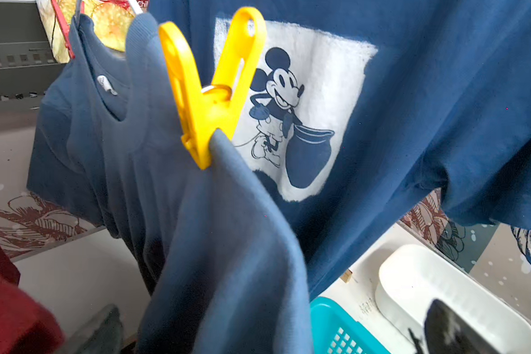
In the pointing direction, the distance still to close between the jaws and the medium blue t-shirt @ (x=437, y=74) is 174 millimeters.
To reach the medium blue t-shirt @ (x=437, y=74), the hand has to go right.
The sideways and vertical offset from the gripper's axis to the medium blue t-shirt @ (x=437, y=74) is 133 millimeters right and 26 millimeters up.
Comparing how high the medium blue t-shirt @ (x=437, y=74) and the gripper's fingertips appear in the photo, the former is higher.
